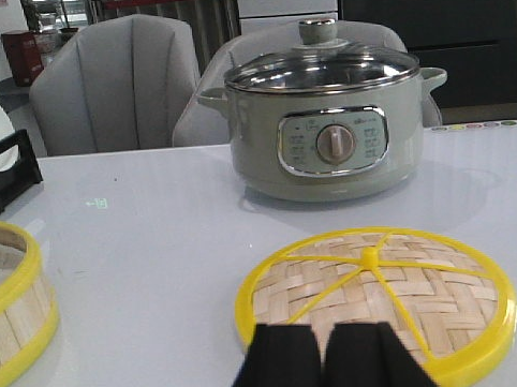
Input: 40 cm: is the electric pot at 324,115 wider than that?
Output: nope
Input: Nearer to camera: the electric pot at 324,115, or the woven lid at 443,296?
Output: The woven lid sits closer.
